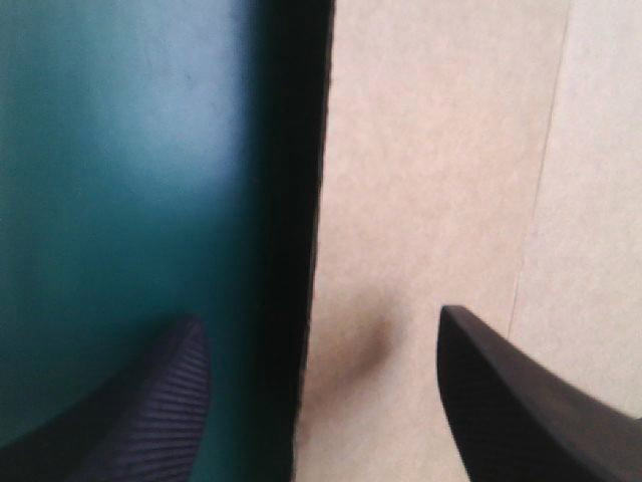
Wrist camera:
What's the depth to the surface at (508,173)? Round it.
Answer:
~0.16 meters
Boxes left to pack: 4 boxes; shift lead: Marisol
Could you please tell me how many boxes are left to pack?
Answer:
There are 4 boxes left to pack.
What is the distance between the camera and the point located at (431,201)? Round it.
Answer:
~0.14 meters
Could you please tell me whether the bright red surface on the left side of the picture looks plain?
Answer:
It looks plain, but it's teal, not red.
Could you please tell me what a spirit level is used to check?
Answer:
Whether a surface is level or upright.
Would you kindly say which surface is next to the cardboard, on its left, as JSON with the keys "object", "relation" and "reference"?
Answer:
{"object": "dark blue-green surface", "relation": "left of", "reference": "cardboard"}
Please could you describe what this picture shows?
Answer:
It is a close-up of a plain brown cardboard surface beside a dark blue-green one, with two dark, blurry gripper fingers at the bottom.
